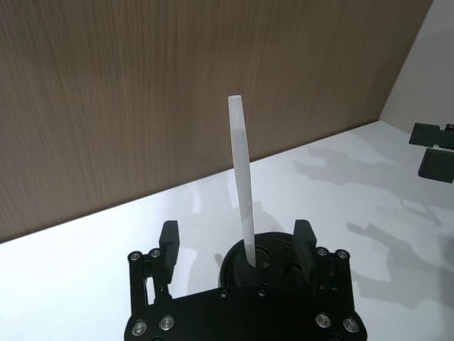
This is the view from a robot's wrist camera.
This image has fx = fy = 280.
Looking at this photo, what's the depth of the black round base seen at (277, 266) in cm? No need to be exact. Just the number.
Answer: 20
